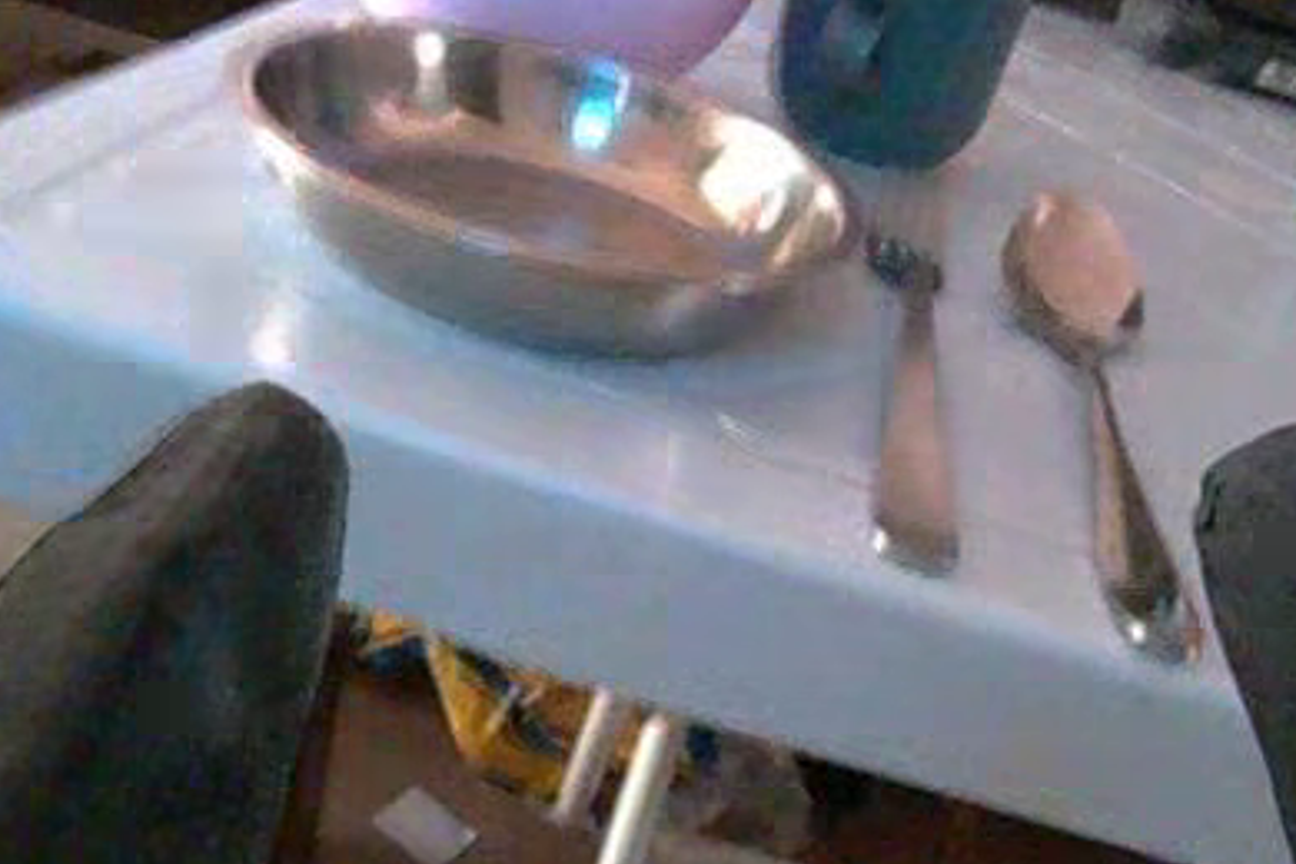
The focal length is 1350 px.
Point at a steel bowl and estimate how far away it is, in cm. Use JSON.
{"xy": [559, 201], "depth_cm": 32.2}
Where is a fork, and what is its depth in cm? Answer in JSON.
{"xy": [915, 490], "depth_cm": 25.1}
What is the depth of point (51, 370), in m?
0.226
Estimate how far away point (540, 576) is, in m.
0.227
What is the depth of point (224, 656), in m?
0.076
